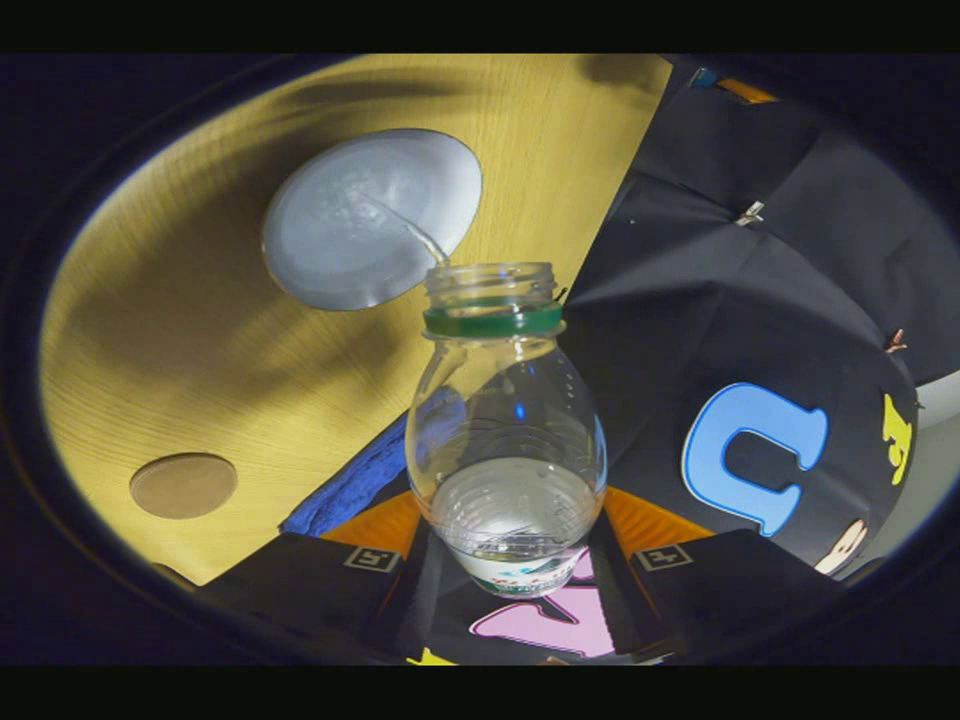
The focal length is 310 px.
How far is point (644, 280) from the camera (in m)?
0.569
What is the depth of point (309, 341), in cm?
17.1
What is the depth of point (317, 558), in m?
0.059
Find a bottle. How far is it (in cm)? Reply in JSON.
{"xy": [505, 438], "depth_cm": 8.5}
